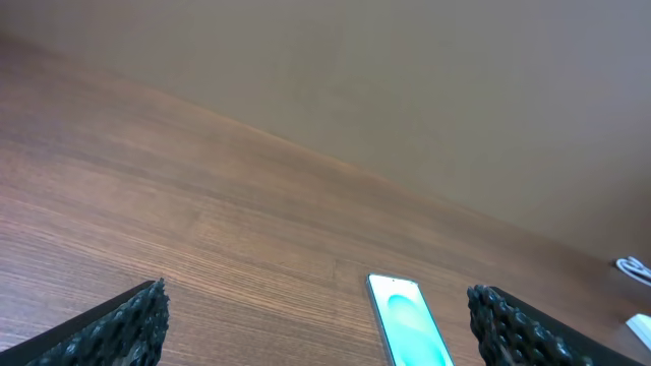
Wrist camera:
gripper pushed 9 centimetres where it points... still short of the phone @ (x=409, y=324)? yes
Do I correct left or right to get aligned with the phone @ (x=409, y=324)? right
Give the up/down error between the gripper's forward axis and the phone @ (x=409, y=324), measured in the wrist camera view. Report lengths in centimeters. 21 centimetres down
